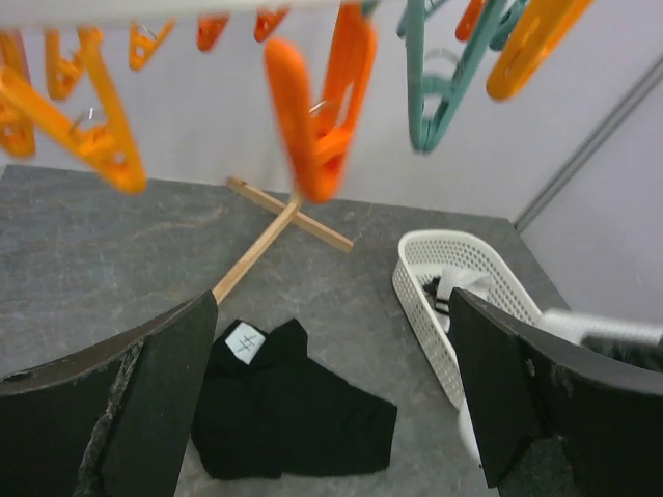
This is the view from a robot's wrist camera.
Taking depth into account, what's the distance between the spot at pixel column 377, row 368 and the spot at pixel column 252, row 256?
264 mm

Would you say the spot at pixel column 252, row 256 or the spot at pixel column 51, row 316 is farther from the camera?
the spot at pixel column 252, row 256

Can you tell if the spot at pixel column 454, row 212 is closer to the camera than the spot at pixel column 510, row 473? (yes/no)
no

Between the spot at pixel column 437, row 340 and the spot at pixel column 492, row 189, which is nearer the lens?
the spot at pixel column 437, row 340

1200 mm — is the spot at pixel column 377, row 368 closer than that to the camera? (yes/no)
yes

